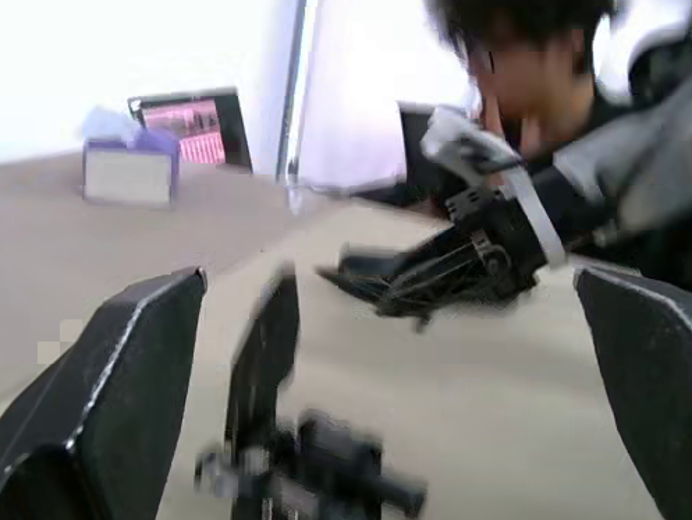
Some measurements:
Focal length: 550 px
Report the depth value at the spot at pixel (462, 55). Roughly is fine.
Estimated at 85 cm.

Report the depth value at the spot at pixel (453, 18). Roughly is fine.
Estimated at 81 cm.

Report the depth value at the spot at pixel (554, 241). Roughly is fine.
Estimated at 30 cm.

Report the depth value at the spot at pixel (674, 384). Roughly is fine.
Estimated at 7 cm.

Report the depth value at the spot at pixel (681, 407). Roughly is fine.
Estimated at 7 cm.

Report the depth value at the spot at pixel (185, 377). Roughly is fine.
Estimated at 9 cm.

